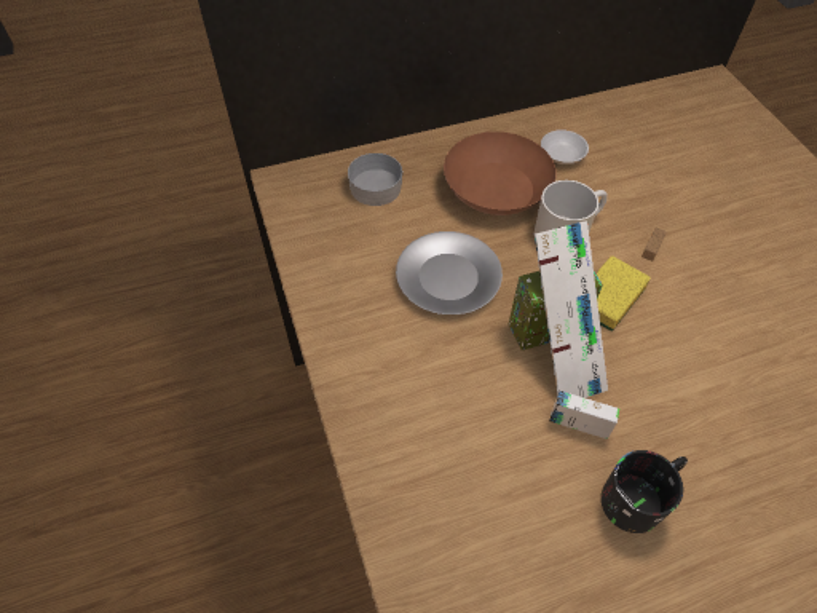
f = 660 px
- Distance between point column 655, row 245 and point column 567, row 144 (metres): 0.269 metres
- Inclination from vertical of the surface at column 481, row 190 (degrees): 90 deg
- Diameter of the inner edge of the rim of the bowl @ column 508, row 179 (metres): 0.182 metres
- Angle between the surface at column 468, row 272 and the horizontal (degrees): 1 deg
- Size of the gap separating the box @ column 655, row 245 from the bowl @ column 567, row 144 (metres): 0.181 metres
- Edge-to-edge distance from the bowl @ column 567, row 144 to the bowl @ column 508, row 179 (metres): 0.029 metres
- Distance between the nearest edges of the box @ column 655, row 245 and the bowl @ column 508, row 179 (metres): 0.172 metres
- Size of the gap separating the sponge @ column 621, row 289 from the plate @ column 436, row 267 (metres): 0.111 metres
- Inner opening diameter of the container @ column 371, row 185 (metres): 0.089 metres
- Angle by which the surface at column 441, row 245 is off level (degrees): 21 deg
